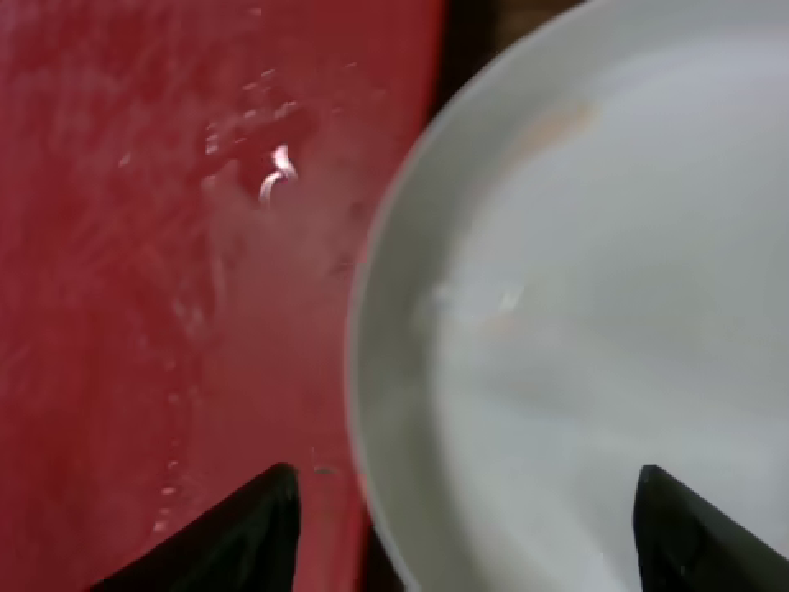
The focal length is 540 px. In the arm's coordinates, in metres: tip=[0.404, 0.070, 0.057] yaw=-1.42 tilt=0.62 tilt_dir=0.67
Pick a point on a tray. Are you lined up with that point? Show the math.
Tray: pixel (145, 247)
Spot straight below the gripper: (539, 435)
Gap right in the picture ≈ -0.165 m
Gap up in the picture ≈ 0.065 m
Picture right, in the arm's axes = (cos(yaw), sin(yaw)) = (cos(-1.42), sin(-1.42)) = (0.150, -0.989)
Picture up, in the arm's axes = (-sin(yaw), cos(yaw)) = (0.989, 0.150)
Move = gap right × picture right + gap up × picture up = -0.165 × (0.150, -0.989) + 0.065 × (0.989, 0.150) = (0.040, 0.173) m
New position = tip + move = (0.404, 0.070) + (0.040, 0.173) = (0.444, 0.243) m
Length of the move = √(0.040² + 0.173²) = 0.178 m
Lined up (within 0.02 m)? 0.178 ≥ 0.02, so no
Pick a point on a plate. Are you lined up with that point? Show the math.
Plate: pixel (702, 280)
Spot straight below the gripper: (539, 435)
Gap right in the picture ≈ 0.045 m
Gap up in the picture ≈ 0.043 m
Picture right, in the arm's axes = (cos(yaw), sin(yaw)) = (cos(-1.42), sin(-1.42)) = (0.150, -0.989)
Picture up, in the arm's axes = (-sin(yaw), cos(yaw)) = (0.989, 0.150)
Move = gap right × picture right + gap up × picture up = 0.045 × (0.150, -0.989) + 0.043 × (0.989, 0.150) = (0.049, -0.038) m
New position = tip + move = (0.404, 0.070) + (0.049, -0.038) = (0.453, 0.032) m
Length of the move = √(0.049² + (-0.038)²) = 0.062 m
Lined up (within 0.02 m)? 0.062 ≥ 0.02, so no
